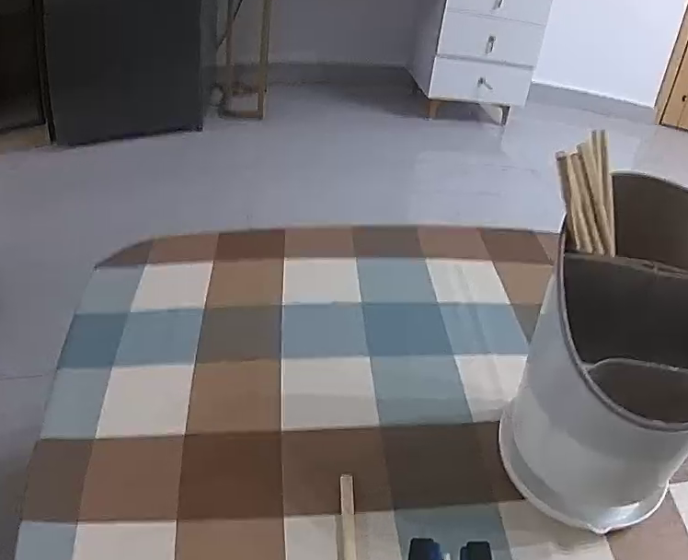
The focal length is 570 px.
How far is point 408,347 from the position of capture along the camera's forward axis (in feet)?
1.340

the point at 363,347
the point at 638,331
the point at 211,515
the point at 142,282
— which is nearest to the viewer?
the point at 638,331

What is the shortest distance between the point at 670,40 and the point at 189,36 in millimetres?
1937

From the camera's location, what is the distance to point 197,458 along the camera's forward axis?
0.323 metres

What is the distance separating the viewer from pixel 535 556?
0.893 feet

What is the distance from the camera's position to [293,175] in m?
1.430

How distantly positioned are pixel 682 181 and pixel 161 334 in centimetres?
190.0

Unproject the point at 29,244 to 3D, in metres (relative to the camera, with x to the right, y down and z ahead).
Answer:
(-0.724, -0.123, 1.171)

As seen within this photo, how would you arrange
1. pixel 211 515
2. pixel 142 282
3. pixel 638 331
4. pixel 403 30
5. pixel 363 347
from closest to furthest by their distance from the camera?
1. pixel 638 331
2. pixel 211 515
3. pixel 363 347
4. pixel 142 282
5. pixel 403 30

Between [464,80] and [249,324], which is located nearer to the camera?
[249,324]

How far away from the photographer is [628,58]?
2.133 m

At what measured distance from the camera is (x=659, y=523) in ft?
0.946

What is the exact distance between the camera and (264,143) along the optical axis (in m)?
1.598

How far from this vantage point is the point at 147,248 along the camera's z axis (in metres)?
0.508

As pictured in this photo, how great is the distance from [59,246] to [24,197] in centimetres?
35.1

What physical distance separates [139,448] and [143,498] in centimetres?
3.8

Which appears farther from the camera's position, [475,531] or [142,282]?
[142,282]

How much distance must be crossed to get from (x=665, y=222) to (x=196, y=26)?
4.972 feet

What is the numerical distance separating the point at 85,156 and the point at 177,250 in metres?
1.271

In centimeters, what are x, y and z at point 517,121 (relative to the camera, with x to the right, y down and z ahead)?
(59.6, -59.9, 195.1)

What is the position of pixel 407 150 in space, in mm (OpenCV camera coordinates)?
(171, -376, 1607)

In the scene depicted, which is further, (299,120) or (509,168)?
(299,120)

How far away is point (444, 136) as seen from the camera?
1.723 metres
